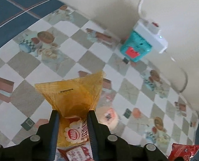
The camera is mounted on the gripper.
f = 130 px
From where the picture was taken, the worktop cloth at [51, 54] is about 12 inches away.
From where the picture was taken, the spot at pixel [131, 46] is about 15 inches away.
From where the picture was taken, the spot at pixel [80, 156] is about 9 inches away.
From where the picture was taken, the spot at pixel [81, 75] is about 13 inches away.
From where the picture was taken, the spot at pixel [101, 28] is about 17 inches away.
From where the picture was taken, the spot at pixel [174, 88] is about 19 inches away.
